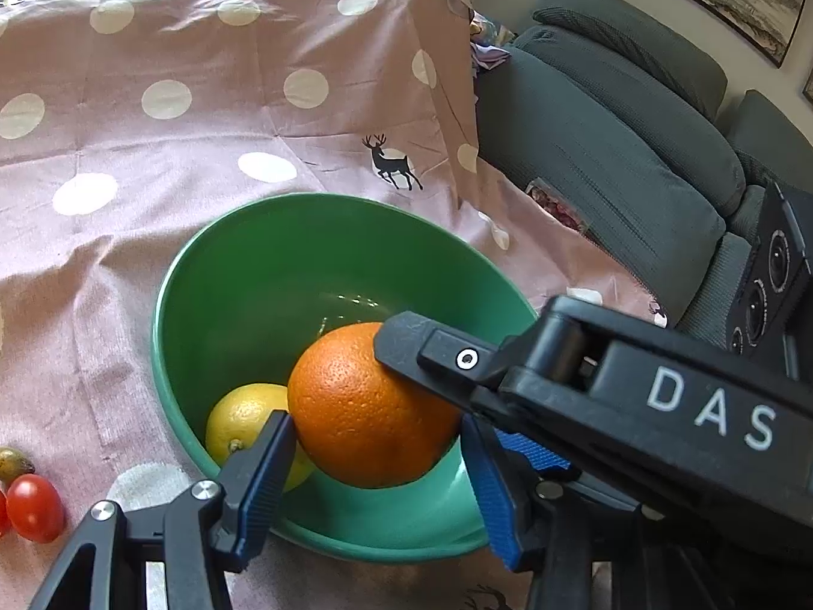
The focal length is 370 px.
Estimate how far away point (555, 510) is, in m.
0.066
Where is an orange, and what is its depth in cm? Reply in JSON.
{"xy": [368, 427], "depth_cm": 10.0}
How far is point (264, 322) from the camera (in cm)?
21.2
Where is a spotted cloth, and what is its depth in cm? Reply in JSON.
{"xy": [127, 112], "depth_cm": 30.0}
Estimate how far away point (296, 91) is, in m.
0.436
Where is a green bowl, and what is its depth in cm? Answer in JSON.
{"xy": [284, 269], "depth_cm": 21.9}
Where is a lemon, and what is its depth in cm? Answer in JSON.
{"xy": [237, 419], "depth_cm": 13.0}
